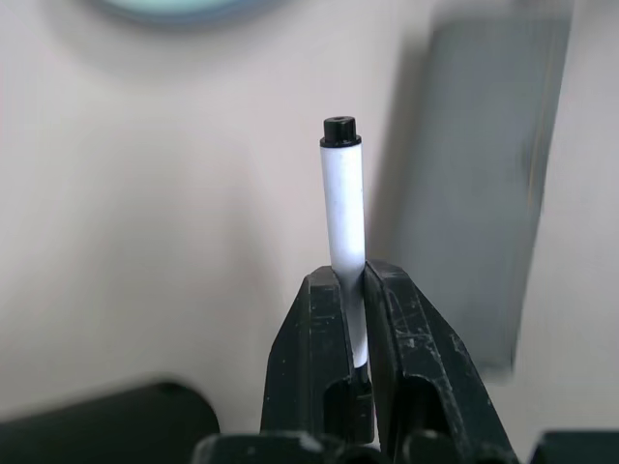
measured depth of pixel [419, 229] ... 170 millimeters
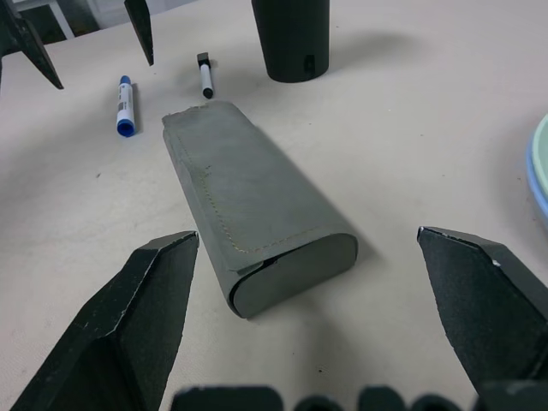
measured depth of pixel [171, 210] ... 195 millimeters
